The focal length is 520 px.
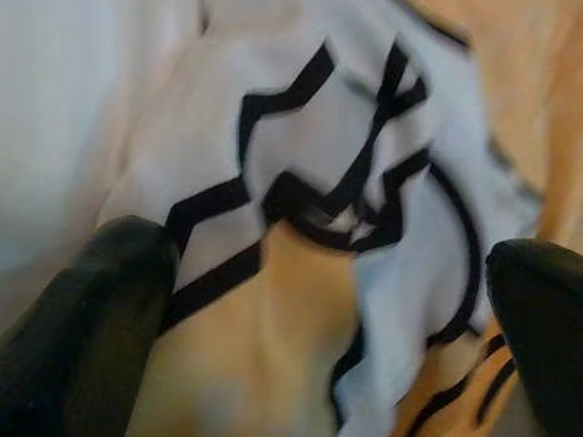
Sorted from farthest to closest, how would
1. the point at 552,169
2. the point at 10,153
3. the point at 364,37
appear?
the point at 552,169 > the point at 364,37 > the point at 10,153

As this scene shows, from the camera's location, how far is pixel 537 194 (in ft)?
0.756

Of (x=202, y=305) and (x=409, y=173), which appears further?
(x=409, y=173)

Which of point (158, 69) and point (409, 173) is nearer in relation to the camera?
point (158, 69)

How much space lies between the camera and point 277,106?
0.375 feet

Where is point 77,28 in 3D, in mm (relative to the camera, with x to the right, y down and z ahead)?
(-42, -37, 99)

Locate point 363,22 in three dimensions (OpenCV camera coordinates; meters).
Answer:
(0.020, -0.054, 0.140)

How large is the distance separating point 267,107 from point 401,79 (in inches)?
1.92

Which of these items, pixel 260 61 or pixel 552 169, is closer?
pixel 260 61

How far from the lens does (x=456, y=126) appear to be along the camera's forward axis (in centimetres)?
16.9

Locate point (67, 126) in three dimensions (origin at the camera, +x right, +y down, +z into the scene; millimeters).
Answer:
(-43, -18, 98)

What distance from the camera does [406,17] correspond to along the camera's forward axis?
0.541ft

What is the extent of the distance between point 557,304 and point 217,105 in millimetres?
73

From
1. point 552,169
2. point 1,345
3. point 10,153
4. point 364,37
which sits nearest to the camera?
point 1,345

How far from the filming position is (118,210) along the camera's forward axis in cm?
10.0

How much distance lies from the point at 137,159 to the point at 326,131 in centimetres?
4.5

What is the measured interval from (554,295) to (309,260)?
0.053 m

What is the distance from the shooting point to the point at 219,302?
0.346ft

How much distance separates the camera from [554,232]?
0.809ft

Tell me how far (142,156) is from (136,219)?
1.3cm

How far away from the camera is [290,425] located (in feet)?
0.369

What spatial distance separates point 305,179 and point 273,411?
0.166 ft

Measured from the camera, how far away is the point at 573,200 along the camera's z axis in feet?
0.815
